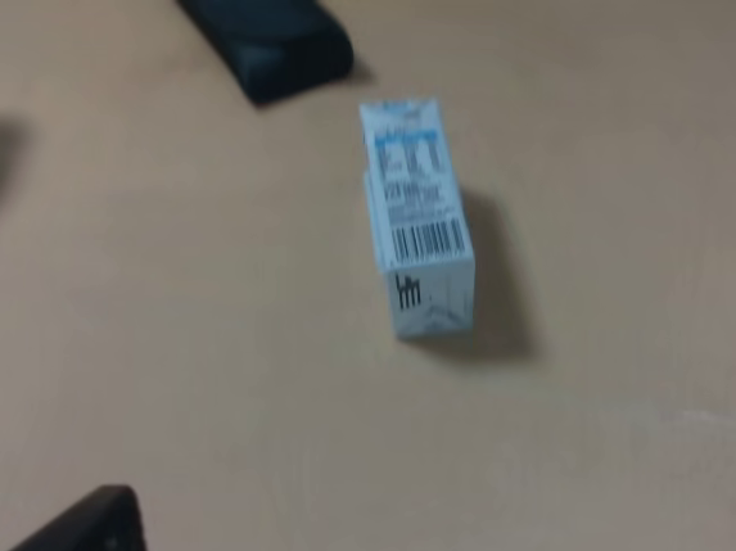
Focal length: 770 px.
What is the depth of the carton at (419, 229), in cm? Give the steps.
Real span ~ 12.4 cm
Edge pixels: (399, 102), (437, 334)
Span in the image = sqrt((437 - 399)**2 + (334 - 102)**2) = 235 px
Depth = focal length * real span / span in the image = 770 * 12.4 / 235 = 40.6 cm
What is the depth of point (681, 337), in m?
0.409
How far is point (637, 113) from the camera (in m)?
0.506
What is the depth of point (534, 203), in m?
0.465
